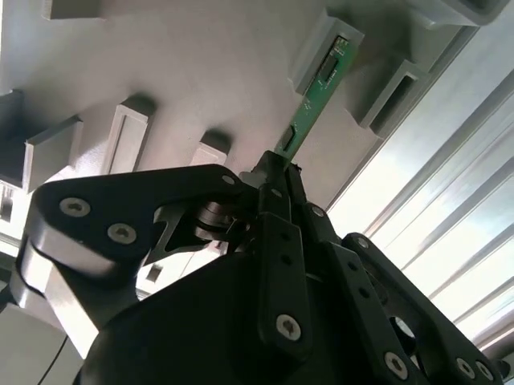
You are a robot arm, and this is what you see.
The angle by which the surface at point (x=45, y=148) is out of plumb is 3°.
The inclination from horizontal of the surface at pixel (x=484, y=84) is 0°.
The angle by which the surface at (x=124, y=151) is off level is 4°.
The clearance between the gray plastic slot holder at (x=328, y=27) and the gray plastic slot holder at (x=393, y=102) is 0.8 in.
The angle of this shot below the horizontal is 59°.
